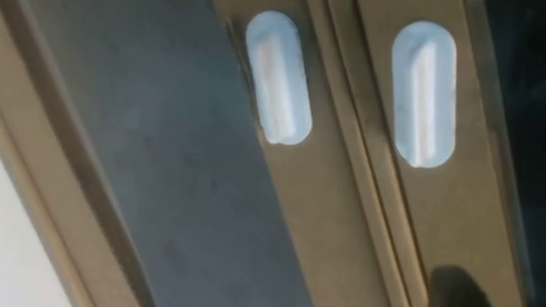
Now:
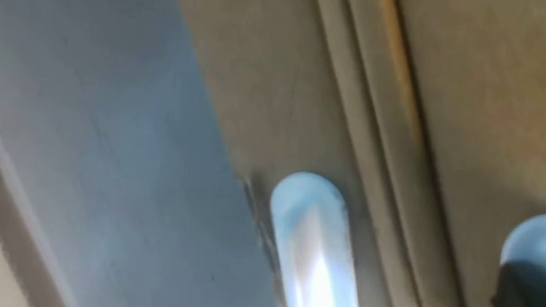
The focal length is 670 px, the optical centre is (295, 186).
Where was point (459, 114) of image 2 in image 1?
out of view
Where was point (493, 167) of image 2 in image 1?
out of view
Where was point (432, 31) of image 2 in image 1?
out of view
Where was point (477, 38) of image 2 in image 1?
out of view
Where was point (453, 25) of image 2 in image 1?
out of view
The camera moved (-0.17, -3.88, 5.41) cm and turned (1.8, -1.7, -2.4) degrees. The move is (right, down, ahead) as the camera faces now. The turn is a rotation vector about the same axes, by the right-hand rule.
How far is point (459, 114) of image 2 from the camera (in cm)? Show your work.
Same point in image 1: out of view, so can't triangulate
Depth by eye ~ 10.8 cm
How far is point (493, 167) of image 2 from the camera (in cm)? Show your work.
Same point in image 1: out of view, so can't triangulate
Depth by eye ~ 11.0 cm
